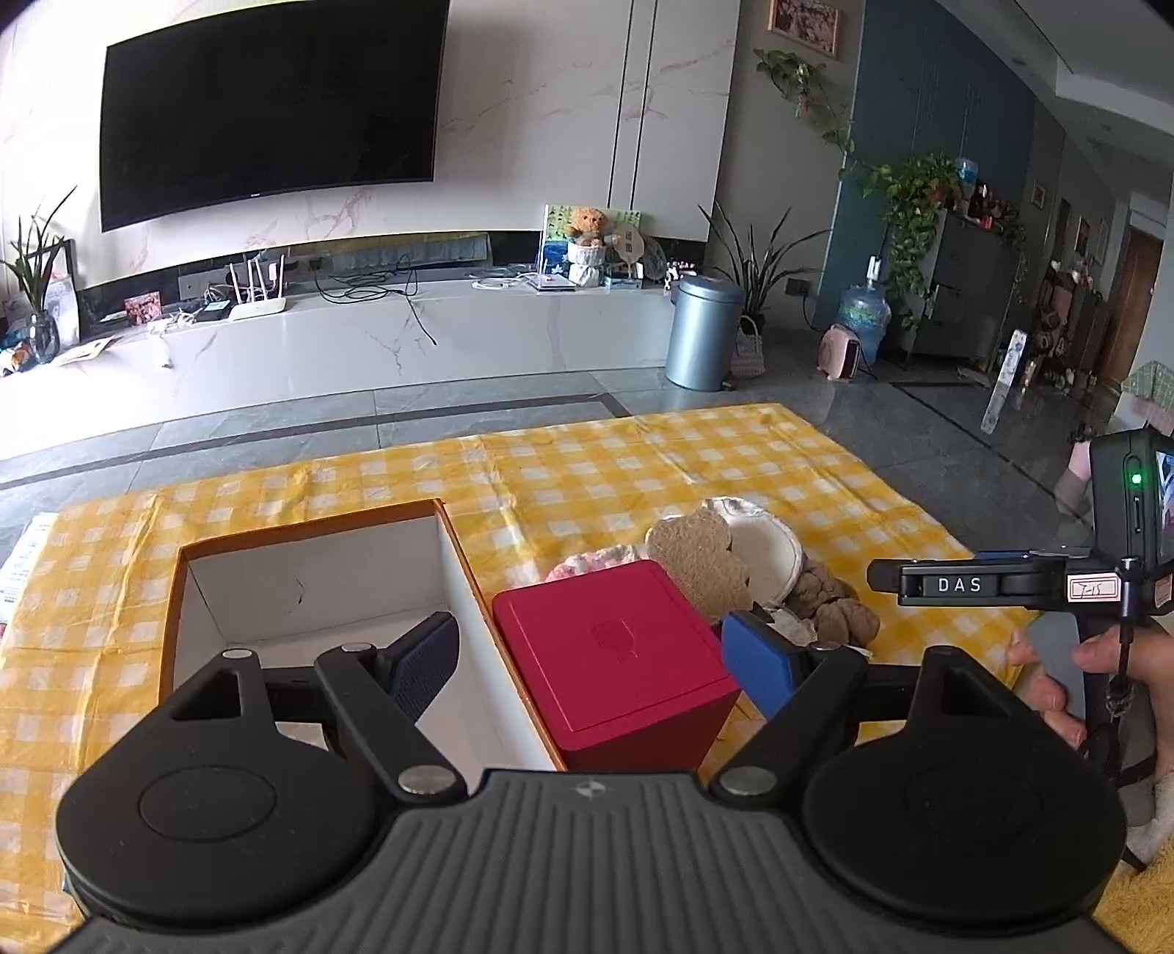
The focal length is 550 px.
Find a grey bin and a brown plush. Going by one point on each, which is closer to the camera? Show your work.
Grey bin: at (703, 335), depth ≈ 188.7 cm
Brown plush: at (830, 602), depth ≈ 46.1 cm
Depths: 46.1 < 188.7
Answer: brown plush
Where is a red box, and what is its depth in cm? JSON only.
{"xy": [617, 654], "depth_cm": 30.0}
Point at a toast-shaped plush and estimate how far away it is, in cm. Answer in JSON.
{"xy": [698, 562], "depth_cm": 46.1}
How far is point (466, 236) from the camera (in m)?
1.838
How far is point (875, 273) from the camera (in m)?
2.429
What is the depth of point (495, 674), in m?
0.321
